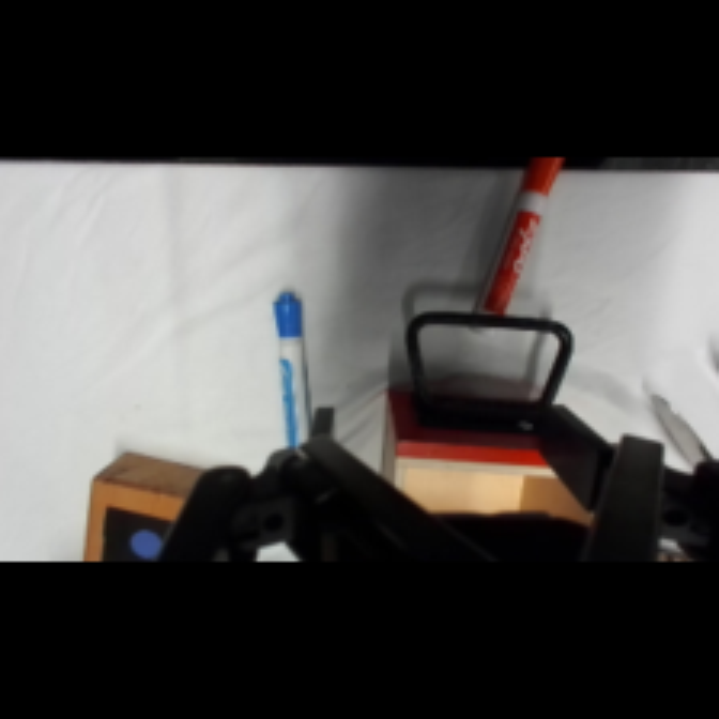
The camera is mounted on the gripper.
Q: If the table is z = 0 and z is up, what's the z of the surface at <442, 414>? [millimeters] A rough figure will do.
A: 38 mm
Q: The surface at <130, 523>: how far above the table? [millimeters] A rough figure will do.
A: 37 mm
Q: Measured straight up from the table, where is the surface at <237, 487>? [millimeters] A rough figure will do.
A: 191 mm
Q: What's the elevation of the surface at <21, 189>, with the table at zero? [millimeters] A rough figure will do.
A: 0 mm
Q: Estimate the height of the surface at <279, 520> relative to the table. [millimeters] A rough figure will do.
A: 186 mm
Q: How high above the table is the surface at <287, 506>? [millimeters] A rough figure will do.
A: 187 mm
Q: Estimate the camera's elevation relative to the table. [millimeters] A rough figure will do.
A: 279 mm
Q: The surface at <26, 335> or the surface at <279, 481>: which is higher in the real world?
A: the surface at <279, 481>
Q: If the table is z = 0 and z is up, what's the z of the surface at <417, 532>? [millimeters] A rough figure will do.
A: 213 mm
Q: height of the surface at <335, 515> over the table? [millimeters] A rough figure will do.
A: 196 mm
